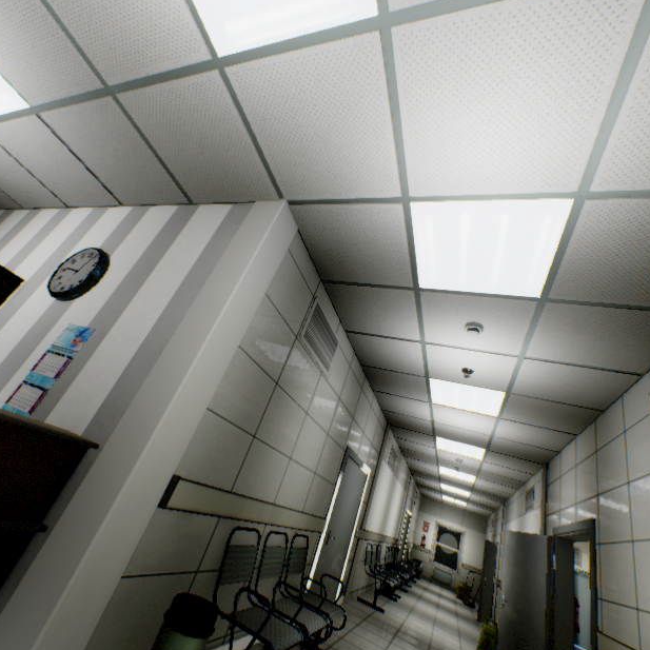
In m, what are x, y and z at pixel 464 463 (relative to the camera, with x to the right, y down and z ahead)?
(3.38, 3.36, 8.23)

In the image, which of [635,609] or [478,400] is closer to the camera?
[635,609]

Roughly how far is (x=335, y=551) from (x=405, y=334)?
3.71 meters

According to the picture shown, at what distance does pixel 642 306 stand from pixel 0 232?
22.2ft

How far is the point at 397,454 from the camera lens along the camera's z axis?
9.20 meters

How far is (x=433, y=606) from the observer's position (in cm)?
917

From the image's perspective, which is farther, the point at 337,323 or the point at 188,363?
the point at 337,323

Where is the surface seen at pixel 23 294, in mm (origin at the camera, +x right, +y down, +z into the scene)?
(-2896, -293, 3223)

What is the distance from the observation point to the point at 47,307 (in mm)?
2971

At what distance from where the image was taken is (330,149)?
2.21 metres

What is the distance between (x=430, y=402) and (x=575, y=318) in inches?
122

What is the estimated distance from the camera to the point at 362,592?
7.38 m

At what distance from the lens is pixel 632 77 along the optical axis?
4.76ft

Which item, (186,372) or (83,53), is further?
(83,53)

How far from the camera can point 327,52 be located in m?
1.74

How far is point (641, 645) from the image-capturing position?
260 cm

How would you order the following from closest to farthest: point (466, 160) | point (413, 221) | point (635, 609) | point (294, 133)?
point (466, 160) → point (294, 133) → point (413, 221) → point (635, 609)

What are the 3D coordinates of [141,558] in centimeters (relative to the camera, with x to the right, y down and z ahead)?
(-106, 135, 194)

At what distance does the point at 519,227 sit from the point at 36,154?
440cm

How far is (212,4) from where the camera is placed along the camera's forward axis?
1727 millimetres

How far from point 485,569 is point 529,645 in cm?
593

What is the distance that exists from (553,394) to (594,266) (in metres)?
2.23

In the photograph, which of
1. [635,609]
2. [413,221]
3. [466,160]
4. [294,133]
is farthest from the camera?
[635,609]
